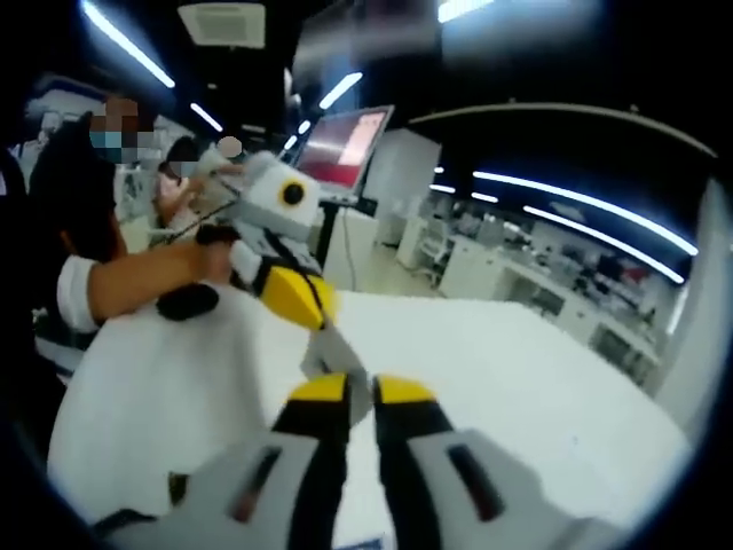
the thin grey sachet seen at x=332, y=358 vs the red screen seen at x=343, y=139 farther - The red screen.
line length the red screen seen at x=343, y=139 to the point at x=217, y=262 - 48.4 cm.
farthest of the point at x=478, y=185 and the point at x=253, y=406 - The point at x=478, y=185.
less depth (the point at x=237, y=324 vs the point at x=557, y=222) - The point at x=237, y=324.
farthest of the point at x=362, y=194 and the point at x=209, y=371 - The point at x=362, y=194.
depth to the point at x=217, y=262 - 22.2 cm.
